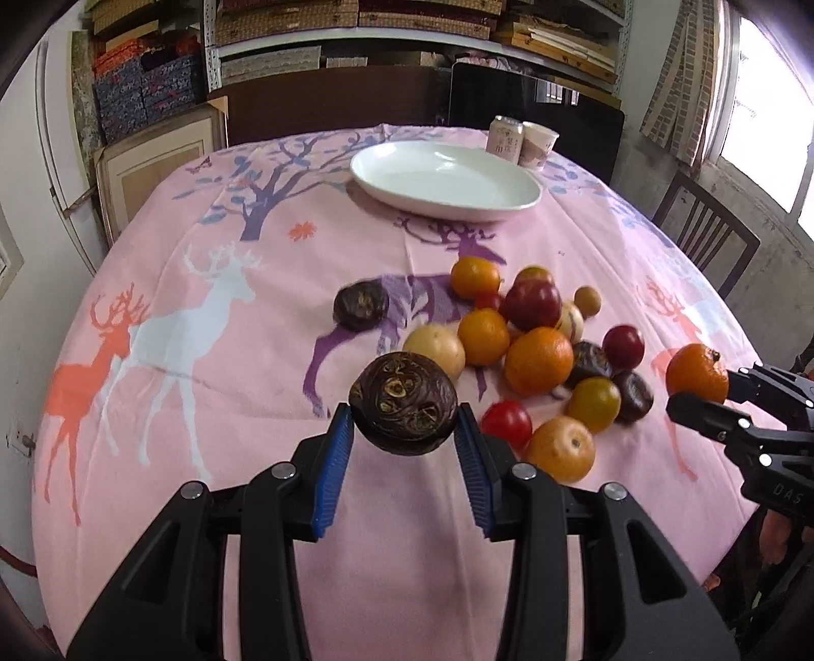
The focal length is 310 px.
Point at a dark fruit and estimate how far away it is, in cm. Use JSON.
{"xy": [402, 400], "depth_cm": 11.0}
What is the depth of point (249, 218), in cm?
32.4
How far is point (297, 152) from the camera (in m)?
0.480
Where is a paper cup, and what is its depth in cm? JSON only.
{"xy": [538, 139], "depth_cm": 44.9}
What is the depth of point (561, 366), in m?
0.172
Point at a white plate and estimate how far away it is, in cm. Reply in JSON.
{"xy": [433, 180], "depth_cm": 40.4}
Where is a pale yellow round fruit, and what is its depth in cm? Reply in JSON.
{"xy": [433, 340], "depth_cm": 18.4}
